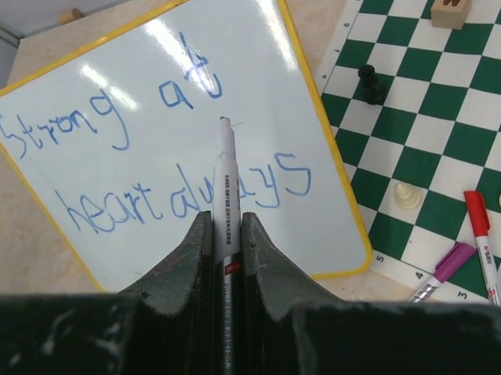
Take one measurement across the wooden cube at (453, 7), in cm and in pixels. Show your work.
Physical span ≈ 3.6 cm
Endpoints: (432, 6), (469, 8)
Span in the image = sqrt((469 - 432)^2 + (8 - 6)^2) = 37 px
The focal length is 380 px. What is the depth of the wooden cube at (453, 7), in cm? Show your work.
Depth = focal length * physical span / span in the image = 380 * 3.6 / 37 = 37.0 cm
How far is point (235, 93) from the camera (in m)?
0.307
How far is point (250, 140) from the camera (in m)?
0.323
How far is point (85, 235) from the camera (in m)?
0.445
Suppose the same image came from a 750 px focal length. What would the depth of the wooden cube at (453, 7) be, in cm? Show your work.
Depth = focal length * physical span / span in the image = 750 * 3.6 / 37 = 73.0 cm
